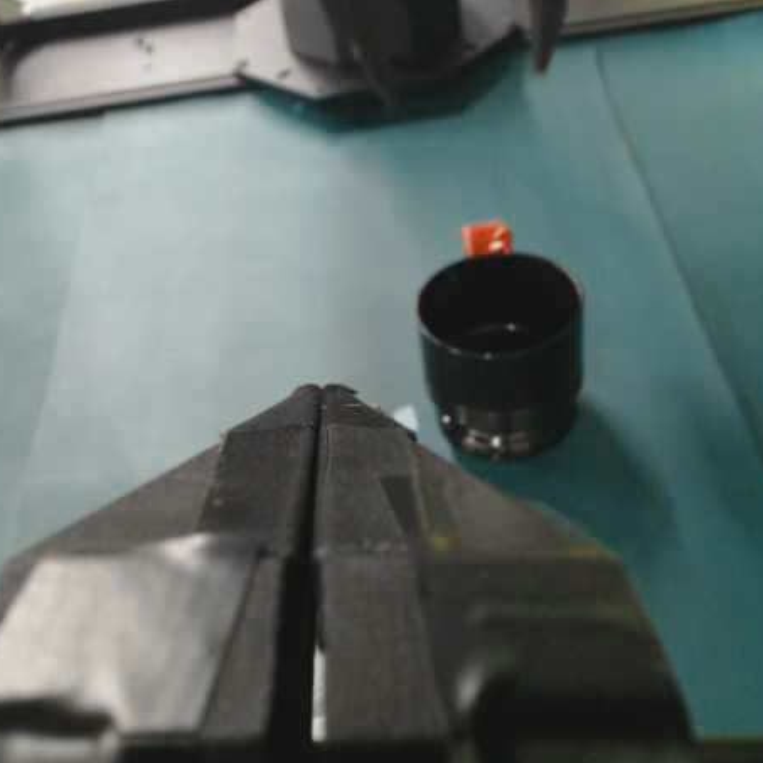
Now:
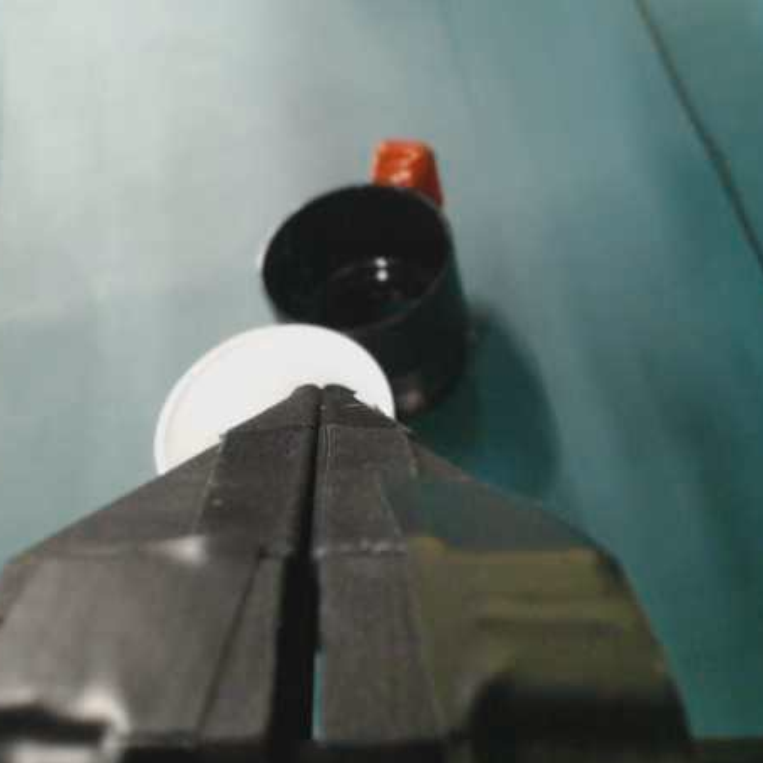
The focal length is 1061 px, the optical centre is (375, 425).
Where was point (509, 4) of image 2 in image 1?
[556, 238]
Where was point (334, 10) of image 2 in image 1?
[390, 229]
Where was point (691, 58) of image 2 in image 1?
[725, 303]
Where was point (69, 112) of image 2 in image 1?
[131, 295]
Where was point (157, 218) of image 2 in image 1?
[205, 401]
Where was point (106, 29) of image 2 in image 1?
[174, 224]
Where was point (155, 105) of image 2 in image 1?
[213, 297]
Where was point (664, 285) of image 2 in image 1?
[694, 513]
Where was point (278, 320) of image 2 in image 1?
hidden
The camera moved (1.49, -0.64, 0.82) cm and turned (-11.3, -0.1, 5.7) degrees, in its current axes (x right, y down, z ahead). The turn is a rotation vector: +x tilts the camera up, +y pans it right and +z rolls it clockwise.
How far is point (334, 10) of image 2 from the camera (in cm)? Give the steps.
Match in image 1: (390, 229)
Lens distortion: small
With the camera's turn undone = (390, 229) rotated by (11.3, 0.1, -5.7) degrees = (361, 1)
Shift in x = 361 - 334 = 27 px
Pixels from centre = 361 - 375 = -14 px
Depth = (focal length * move right - pixels from centre * move ahead) / shift = (1061 * 1.49 - (-14) * 0.82) / 27 = (1580.89 - (-11.48)) / 27 = 1592.37 / 27 = 59.0 cm
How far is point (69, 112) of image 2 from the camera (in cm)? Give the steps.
Match in image 1: (131, 295)
Lens distortion: small
With the camera's turn undone = (131, 295) rotated by (11.3, 0.1, -5.7) degrees = (100, 101)
Shift in x = 100 - 69 = 31 px
Pixels from centre = 100 - 375 = -275 px
Depth = (focal length * move right - pixels from centre * move ahead) / shift = (1061 * 1.49 - (-275) * 0.82) / 31 = (1580.89 - (-225.5)) / 31 = 1806.39 / 31 = 58.3 cm
